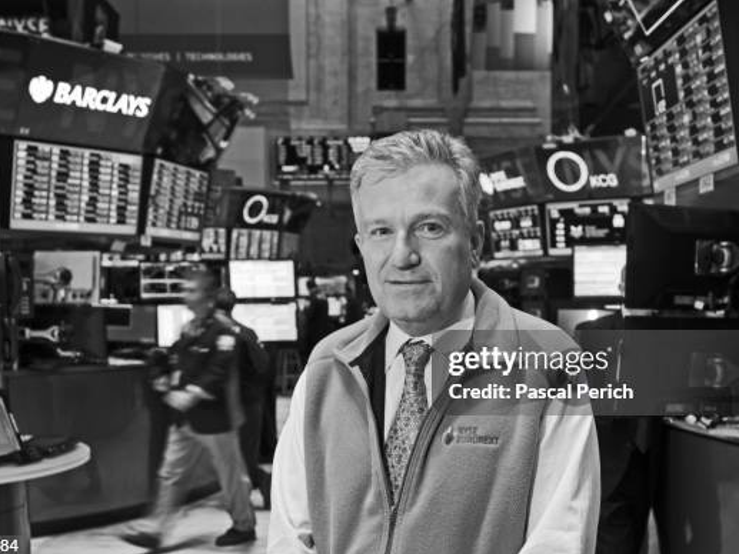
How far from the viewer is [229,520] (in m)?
6.77

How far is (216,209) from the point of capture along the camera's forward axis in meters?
13.7

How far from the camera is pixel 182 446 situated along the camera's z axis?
6.00 meters

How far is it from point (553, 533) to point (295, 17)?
1772cm

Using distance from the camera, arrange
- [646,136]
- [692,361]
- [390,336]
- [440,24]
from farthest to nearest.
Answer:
[440,24] > [646,136] > [692,361] > [390,336]

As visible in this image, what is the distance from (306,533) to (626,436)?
2320 mm

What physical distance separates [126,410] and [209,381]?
1.24 metres

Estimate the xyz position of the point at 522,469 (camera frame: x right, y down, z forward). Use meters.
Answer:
(0.25, 0.31, 1.55)

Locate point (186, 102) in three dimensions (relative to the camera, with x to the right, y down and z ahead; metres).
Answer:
(-1.50, -1.44, 7.87)

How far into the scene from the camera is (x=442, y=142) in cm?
153

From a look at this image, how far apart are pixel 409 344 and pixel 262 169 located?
1680cm

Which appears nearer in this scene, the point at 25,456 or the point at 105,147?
the point at 25,456

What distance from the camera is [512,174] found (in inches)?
437

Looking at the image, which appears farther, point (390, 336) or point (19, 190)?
point (19, 190)

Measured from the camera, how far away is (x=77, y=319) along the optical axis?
714 centimetres

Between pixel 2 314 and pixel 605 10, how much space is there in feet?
11.2

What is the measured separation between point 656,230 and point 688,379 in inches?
24.1

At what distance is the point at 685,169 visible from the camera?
15.3ft

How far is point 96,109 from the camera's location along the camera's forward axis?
23.4ft

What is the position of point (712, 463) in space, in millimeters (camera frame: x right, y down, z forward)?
(1195, 650, 3367)

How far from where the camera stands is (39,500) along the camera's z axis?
635cm

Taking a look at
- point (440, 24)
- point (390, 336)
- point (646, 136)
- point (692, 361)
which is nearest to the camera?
point (390, 336)

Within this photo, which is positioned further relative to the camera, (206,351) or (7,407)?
(206,351)
